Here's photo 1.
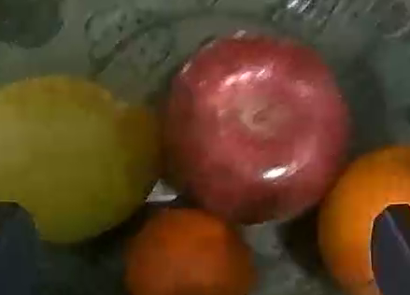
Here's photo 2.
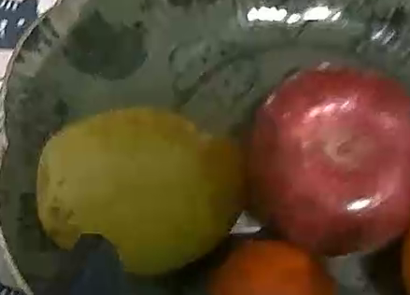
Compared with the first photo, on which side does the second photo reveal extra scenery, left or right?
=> Left.
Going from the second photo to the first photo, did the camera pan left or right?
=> Right.
